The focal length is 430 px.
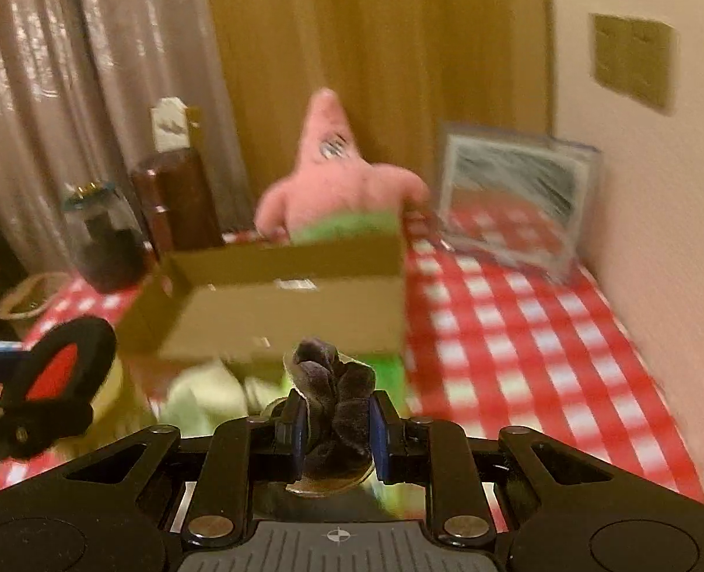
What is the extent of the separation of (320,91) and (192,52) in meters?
1.020

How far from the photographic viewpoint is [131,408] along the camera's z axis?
0.956ft

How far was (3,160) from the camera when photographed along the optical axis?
1481 millimetres

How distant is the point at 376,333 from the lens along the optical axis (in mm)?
492

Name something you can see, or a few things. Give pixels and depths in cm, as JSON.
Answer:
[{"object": "pink plush", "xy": [333, 174], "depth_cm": 55.5}, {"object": "checked cloth", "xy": [543, 337], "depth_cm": 44.6}, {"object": "box", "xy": [281, 296], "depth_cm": 57.1}]

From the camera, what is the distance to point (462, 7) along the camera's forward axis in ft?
1.701

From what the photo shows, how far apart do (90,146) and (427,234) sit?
1.451m

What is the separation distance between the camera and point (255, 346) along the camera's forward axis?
0.500 meters

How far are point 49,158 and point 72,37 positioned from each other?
22.09 inches

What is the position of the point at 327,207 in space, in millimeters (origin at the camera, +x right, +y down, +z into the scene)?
(-31, -100, 549)

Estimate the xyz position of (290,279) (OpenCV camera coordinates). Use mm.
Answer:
(-84, -10, 588)

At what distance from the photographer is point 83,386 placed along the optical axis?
0.163 metres

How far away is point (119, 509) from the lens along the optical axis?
0.178 ft

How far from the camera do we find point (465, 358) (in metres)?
0.440

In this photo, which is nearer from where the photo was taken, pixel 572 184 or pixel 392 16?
pixel 572 184

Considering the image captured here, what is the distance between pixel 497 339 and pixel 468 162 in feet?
0.780

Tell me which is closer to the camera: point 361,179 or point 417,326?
point 417,326

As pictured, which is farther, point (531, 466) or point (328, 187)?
point (328, 187)
